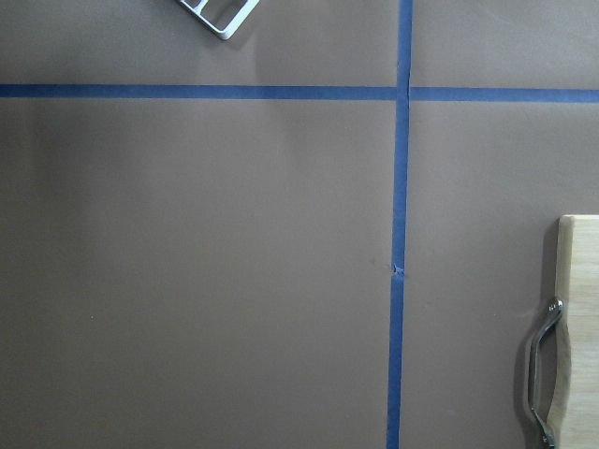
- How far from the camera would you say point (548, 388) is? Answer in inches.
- 13.1 in
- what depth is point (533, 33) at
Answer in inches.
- 12.5 in
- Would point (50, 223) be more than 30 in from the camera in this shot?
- no
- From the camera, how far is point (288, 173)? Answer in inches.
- 12.8 in
